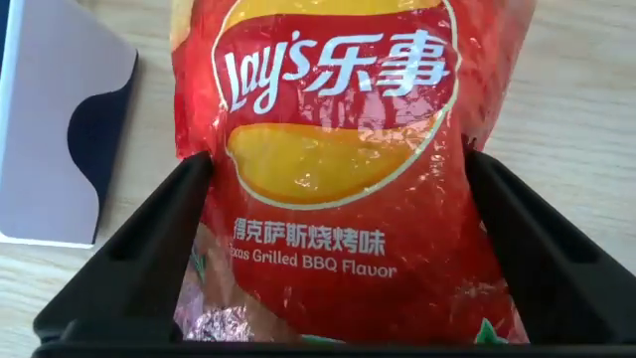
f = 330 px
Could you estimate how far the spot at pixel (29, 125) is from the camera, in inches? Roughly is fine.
5 inches
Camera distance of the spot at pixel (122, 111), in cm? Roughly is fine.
16 centimeters
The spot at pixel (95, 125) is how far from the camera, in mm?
147 millimeters
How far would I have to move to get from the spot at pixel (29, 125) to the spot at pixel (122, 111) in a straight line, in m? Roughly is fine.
0.05 meters
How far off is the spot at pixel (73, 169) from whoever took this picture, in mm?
140 millimeters
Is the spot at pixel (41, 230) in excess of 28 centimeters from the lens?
no
